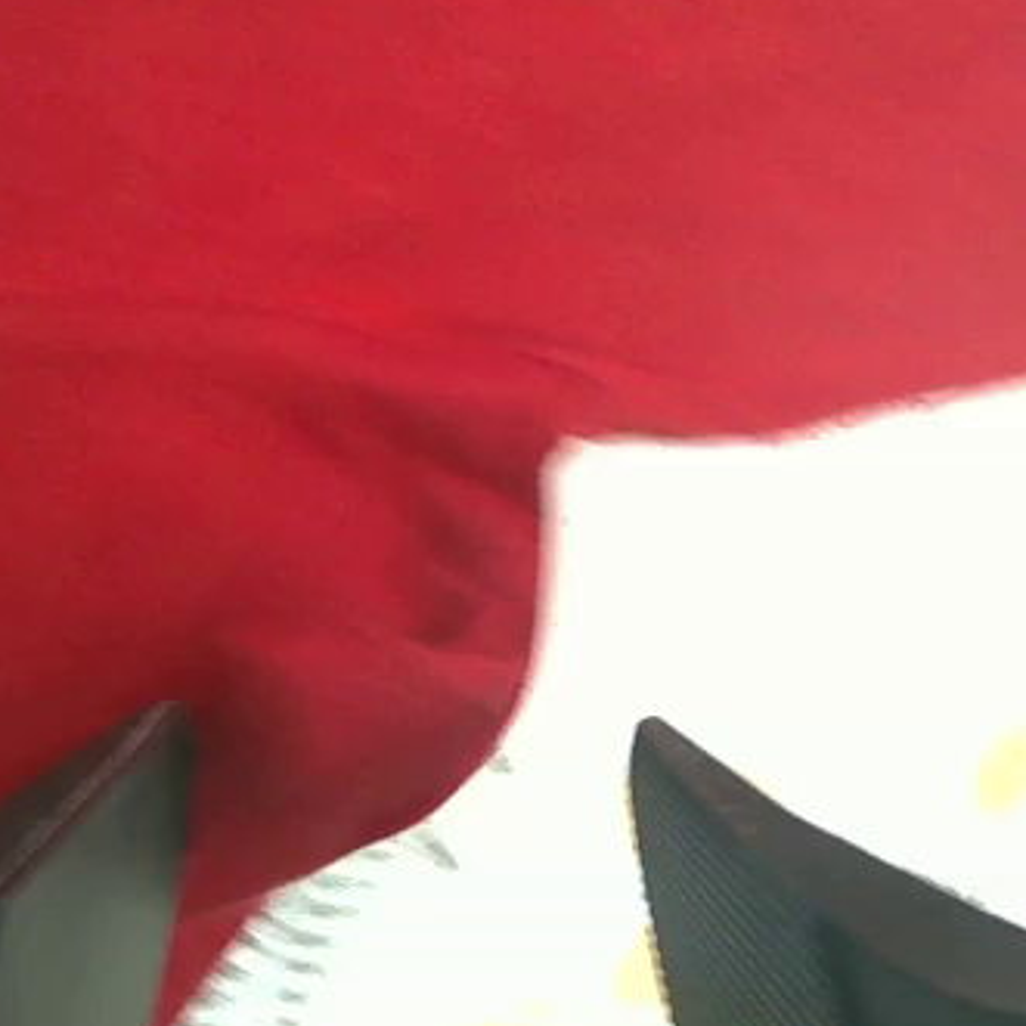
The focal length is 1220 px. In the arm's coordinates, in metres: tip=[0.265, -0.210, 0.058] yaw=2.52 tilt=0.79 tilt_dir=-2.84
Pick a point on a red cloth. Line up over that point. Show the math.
Red cloth: pixel (44, 280)
Going straight down, the gripper lands at: (289, 663)
Offset right in the picture ~ -0.029 m
Offset up in the picture ~ 0.054 m
Picture right, in the arm's axes = (cos(yaw), sin(yaw)) = (cos(2.52), sin(2.52)) = (-0.813, 0.582)
Picture up, in the arm's axes = (-sin(yaw), cos(yaw)) = (-0.582, -0.813)
Move = offset right * picture right + offset up * picture up = -0.029 * (-0.813, 0.582) + 0.054 * (-0.582, -0.813) = (-0.008, -0.061) m
Target = tip + move = (0.265, -0.210) + (-0.008, -0.061) = (0.257, -0.271) m
Length of the move = sqrt((-0.008)**2 + (-0.061)**2) = 0.062 m
Lined up before moving (within 0.02 m)? 0.062 >= 0.02, so no
